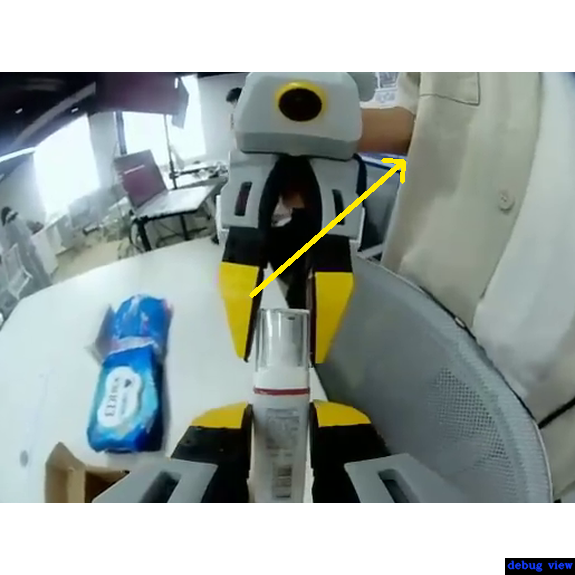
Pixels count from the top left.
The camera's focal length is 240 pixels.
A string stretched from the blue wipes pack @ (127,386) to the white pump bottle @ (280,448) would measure 0.297 meters.
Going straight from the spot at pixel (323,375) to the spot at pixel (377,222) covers 1.007 meters.
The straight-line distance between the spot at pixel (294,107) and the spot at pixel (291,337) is 0.122 meters.
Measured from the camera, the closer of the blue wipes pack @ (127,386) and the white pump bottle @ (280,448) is the white pump bottle.
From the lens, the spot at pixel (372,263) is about 0.285 meters away.
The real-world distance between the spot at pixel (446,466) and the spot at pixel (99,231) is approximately 4.974 meters.
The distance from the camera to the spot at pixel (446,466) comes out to 0.150 meters.
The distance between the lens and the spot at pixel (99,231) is 3.279 meters.
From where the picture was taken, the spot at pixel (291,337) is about 0.117 meters away.
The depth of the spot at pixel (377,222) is 1.130 meters.
